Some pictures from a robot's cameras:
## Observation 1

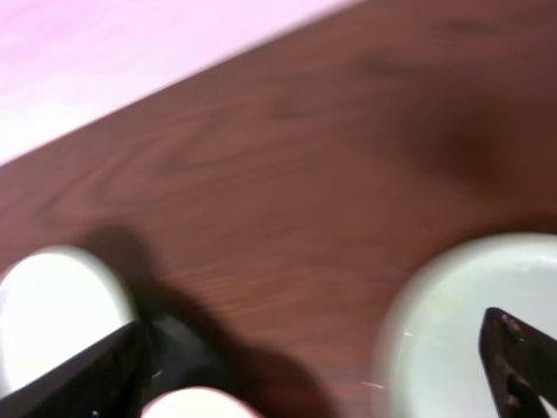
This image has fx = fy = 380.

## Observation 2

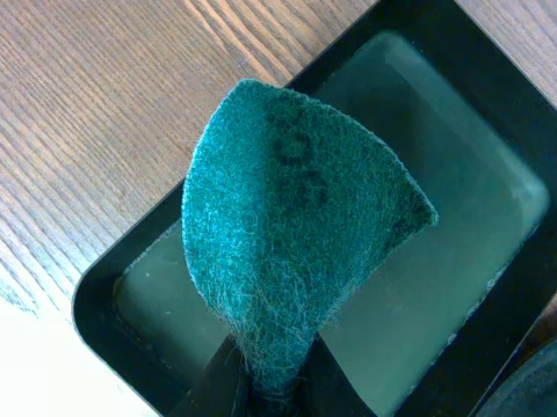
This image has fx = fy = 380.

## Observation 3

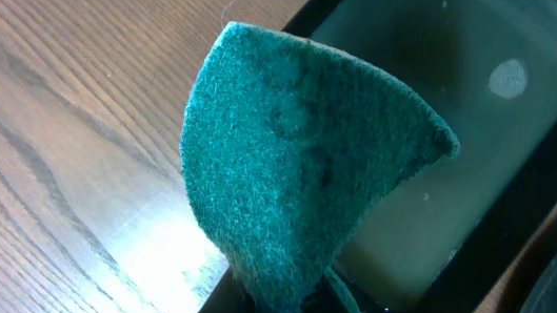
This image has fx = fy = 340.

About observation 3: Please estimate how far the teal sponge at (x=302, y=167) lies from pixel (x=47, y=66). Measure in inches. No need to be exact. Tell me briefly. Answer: The teal sponge at (x=302, y=167) and pixel (x=47, y=66) are 10 inches apart.
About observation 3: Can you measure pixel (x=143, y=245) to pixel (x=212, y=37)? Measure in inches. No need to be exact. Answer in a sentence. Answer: In the real scene, pixel (x=143, y=245) and pixel (x=212, y=37) are separated by 6 inches, point to point.
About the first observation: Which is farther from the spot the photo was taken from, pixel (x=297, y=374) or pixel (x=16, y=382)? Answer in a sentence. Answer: Between pixel (x=297, y=374) and pixel (x=16, y=382), the object deeper in the scene is pixel (x=16, y=382).
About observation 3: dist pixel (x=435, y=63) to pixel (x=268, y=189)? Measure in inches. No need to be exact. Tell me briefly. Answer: From pixel (x=435, y=63) to pixel (x=268, y=189) it is 8 inches.
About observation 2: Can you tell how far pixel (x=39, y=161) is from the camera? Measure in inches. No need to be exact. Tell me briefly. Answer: The depth of pixel (x=39, y=161) is 8 inches.
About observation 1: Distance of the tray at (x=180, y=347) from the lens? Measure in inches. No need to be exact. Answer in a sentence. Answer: Relative to the camera, the tray at (x=180, y=347) sits at a depth of 13 inches.
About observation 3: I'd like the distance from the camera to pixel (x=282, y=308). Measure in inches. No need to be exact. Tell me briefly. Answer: The distance from the camera to pixel (x=282, y=308) is 3 inches.
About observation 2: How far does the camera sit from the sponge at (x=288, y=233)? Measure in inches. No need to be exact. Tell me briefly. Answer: The depth of the sponge at (x=288, y=233) is 3 inches.
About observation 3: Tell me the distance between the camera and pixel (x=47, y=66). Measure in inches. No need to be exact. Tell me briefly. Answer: By my estimate, pixel (x=47, y=66) is 9 inches from the camera.
